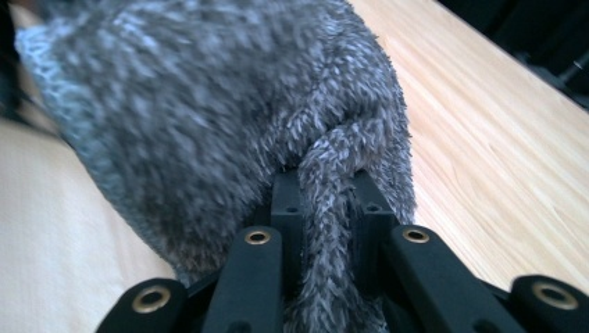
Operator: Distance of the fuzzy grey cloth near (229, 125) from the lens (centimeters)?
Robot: 8.3 cm
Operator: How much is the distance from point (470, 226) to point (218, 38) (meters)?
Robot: 0.240 m
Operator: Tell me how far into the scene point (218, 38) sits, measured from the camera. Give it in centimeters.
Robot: 7.9 cm
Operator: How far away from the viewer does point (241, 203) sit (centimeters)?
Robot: 8.8 cm
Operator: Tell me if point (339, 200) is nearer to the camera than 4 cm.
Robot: no
